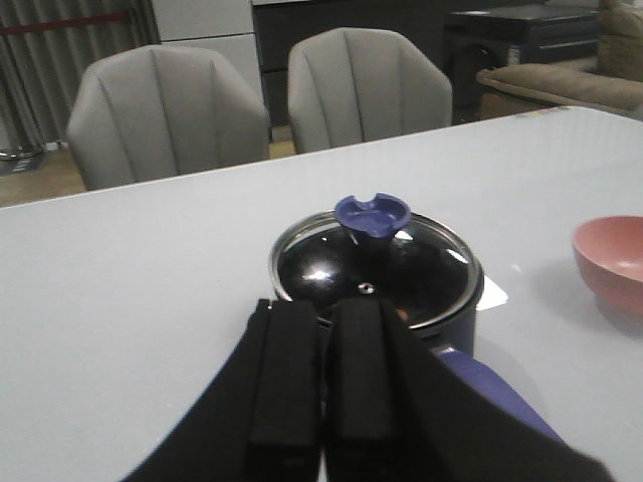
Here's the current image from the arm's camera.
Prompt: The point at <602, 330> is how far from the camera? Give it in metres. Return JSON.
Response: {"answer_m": 0.449}

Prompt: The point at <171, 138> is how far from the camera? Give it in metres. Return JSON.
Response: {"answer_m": 1.336}

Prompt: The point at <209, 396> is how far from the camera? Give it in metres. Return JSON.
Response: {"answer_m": 0.082}

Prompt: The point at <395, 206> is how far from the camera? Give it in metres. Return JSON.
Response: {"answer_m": 0.391}

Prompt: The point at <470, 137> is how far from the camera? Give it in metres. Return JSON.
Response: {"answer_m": 0.969}

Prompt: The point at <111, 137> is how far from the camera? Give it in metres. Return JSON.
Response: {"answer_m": 1.224}

